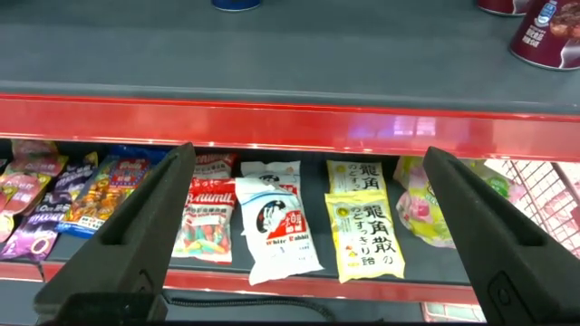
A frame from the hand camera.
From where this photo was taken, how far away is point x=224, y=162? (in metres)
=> About 0.648 metres.
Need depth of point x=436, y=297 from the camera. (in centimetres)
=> About 52.7 centimetres.
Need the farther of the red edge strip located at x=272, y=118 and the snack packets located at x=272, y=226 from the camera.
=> The snack packets.
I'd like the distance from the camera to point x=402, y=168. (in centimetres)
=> About 61.9 centimetres.
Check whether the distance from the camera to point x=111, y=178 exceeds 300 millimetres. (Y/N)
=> Y.
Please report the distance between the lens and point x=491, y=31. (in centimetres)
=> About 32.5 centimetres.
